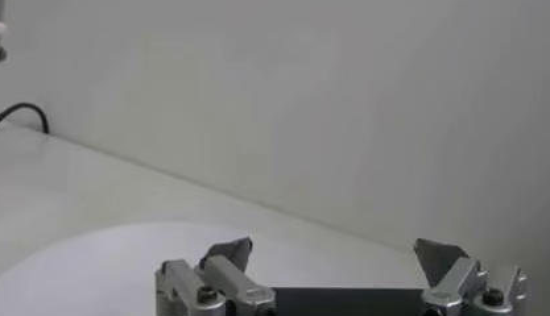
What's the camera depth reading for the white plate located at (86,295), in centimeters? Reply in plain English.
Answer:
Approximately 35.2 cm.
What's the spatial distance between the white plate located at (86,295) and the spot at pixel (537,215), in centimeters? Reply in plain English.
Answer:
That's roughly 48.4 cm.
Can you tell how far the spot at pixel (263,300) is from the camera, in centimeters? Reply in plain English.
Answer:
The depth is 14.9 cm.
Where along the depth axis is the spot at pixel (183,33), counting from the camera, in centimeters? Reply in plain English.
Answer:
Roughly 56.9 cm.
